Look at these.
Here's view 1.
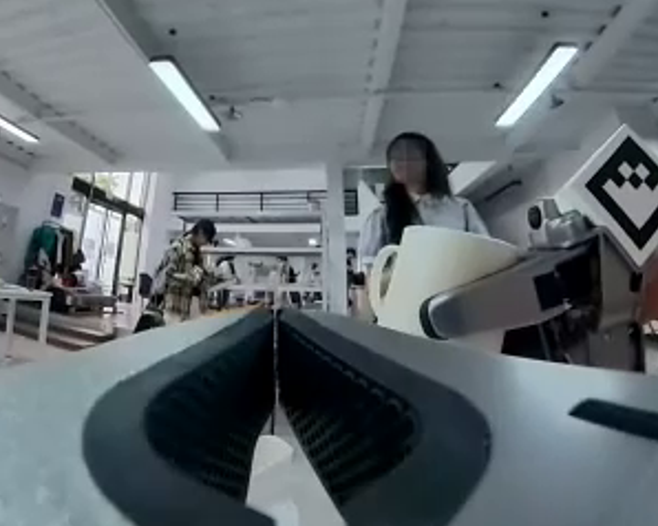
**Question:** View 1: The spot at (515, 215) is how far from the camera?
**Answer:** 5.67 m

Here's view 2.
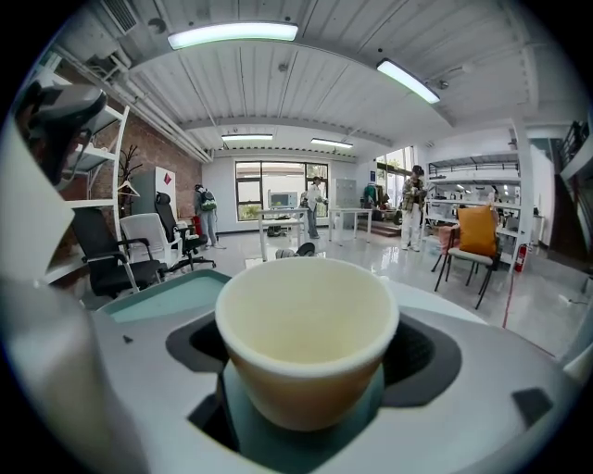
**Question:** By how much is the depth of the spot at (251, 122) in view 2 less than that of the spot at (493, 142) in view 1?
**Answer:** 1.85 m

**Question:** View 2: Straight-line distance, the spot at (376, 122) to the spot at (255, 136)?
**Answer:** 2.93 m

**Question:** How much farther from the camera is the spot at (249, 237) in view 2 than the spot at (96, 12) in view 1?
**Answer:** 2.40 m

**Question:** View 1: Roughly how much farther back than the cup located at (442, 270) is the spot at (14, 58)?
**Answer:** 1.67 m

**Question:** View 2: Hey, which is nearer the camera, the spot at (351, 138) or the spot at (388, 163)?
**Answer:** the spot at (351, 138)

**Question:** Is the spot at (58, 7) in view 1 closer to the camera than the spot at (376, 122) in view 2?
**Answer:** yes

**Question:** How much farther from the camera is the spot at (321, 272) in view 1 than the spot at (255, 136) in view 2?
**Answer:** 1.34 m

